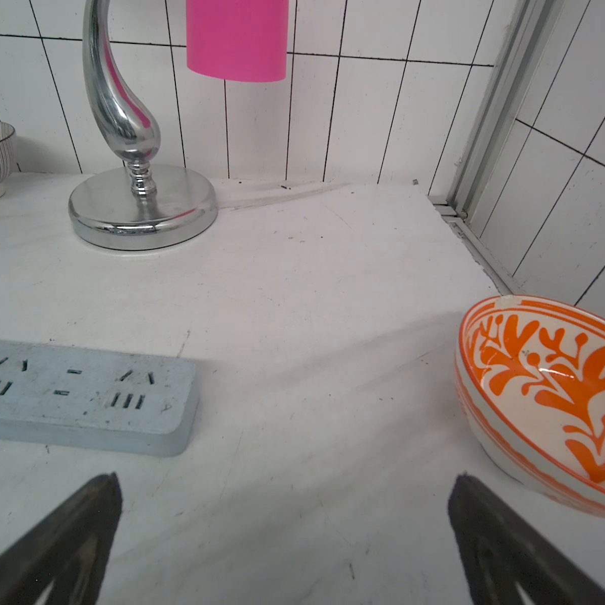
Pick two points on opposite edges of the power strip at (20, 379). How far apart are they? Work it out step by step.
Actual span ≈ 5.2 cm
Opposite edges: (14, 439), (24, 343)
Apparent span = √((24 - 14)² + (439 - 343)²) = 97 px
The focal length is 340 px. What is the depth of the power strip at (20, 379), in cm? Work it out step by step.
Distance = focal length × actual span / apparent span = 340 × 5.2 / 97 = 18.2 cm
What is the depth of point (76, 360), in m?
0.200
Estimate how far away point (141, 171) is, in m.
0.344
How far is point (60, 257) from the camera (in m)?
0.312
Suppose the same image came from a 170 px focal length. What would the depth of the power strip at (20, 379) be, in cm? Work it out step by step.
Distance = focal length × actual span / apparent span = 170 × 5.2 / 97 = 9.1 cm
